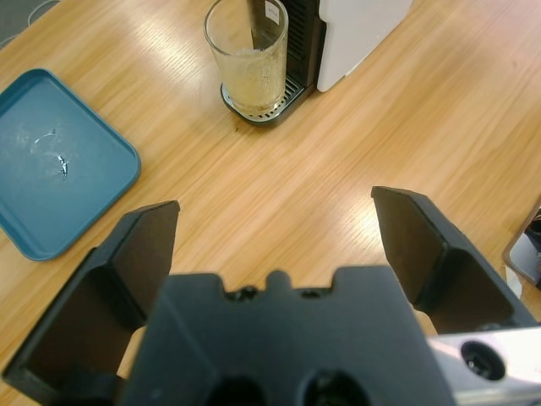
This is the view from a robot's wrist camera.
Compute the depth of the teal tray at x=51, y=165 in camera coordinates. 0.304 m.
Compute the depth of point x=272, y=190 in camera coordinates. 0.292 m.
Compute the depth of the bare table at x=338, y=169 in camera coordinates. 0.295 m.
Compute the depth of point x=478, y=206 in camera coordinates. 0.282 m.
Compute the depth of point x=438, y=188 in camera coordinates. 0.287 m.
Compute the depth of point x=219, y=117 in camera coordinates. 0.314 m.
